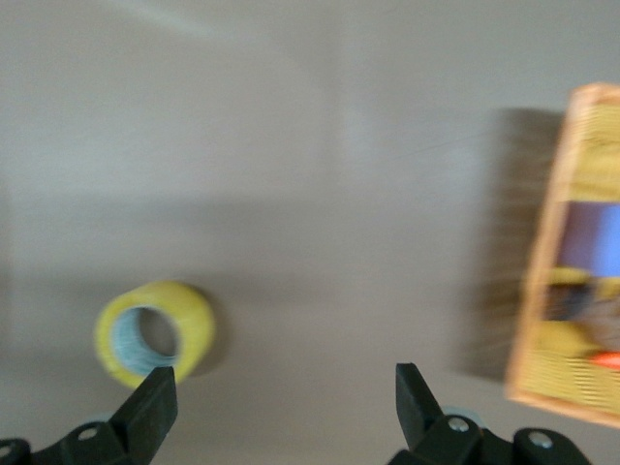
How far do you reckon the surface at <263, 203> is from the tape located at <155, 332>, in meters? 0.194 m
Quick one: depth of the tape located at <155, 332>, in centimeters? 42.8 cm
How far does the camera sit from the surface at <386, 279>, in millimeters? 401 mm
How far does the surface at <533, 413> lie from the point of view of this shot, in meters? 0.396 m
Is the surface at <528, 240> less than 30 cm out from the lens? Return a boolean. false
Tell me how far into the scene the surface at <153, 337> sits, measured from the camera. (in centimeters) 42.8 cm
